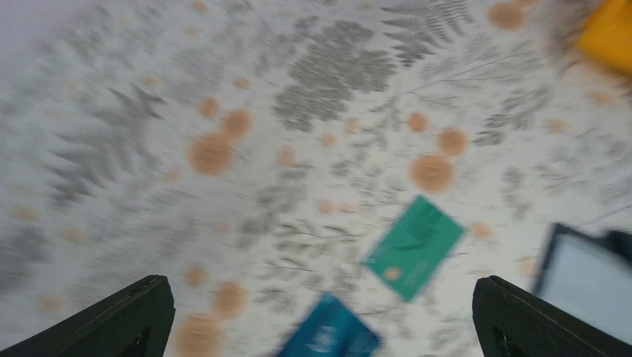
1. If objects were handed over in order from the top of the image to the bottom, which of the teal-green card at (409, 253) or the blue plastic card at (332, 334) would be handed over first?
the teal-green card
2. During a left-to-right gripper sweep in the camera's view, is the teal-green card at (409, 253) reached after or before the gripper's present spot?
after
